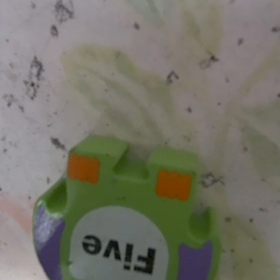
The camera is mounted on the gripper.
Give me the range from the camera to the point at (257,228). roughly 10.8 cm
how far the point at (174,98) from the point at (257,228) roughly 4.7 cm
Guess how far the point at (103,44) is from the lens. roughly 10.4 cm
